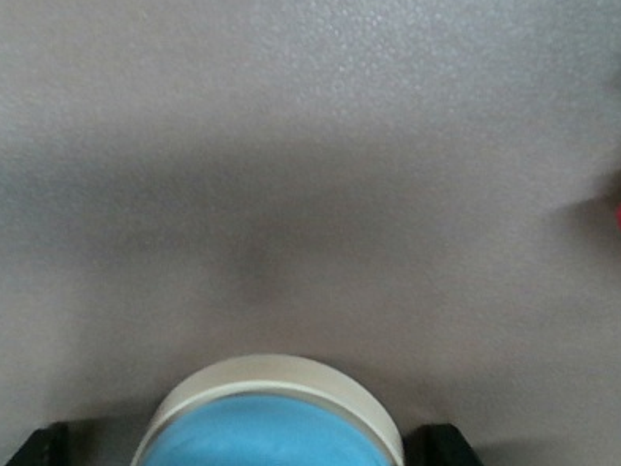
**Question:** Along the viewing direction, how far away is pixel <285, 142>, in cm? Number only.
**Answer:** 13

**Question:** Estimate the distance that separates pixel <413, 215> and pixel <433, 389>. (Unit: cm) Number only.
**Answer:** 4

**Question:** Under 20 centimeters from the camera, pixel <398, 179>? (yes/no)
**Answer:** yes

